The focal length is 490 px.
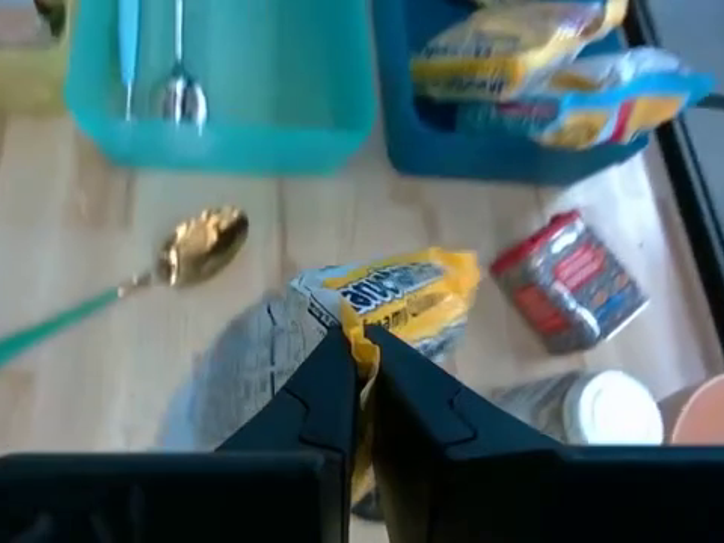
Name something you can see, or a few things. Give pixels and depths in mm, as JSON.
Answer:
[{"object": "green handle", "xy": [82, 308], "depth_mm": 287}, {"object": "teal plastic tray", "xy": [217, 128], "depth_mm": 286}, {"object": "yellow-and-silver crinkled foil snack packet", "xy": [391, 302], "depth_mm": 128}]

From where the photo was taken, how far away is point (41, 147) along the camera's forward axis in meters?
0.313

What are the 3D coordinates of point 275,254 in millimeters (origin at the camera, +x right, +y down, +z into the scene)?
(-60, -12, 334)

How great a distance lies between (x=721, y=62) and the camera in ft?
6.312

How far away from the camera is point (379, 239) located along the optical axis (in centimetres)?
36.0

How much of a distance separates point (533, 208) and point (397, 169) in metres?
0.115

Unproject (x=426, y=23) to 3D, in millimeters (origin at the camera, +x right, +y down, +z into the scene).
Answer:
(57, -223, 447)

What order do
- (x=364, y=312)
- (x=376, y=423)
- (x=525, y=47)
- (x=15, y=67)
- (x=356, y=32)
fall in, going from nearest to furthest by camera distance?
1. (x=376, y=423)
2. (x=364, y=312)
3. (x=15, y=67)
4. (x=525, y=47)
5. (x=356, y=32)

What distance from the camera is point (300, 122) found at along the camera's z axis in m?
0.374

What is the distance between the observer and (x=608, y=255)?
354mm

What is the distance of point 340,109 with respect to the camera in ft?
1.249

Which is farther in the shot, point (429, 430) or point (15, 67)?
point (15, 67)

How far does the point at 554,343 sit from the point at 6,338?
0.352m

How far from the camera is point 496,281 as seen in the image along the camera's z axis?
1.222 feet

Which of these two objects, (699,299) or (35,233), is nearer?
(35,233)

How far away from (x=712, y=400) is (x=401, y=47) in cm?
30.1

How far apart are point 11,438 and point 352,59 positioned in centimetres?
32.7

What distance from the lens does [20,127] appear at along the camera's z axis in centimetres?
31.3
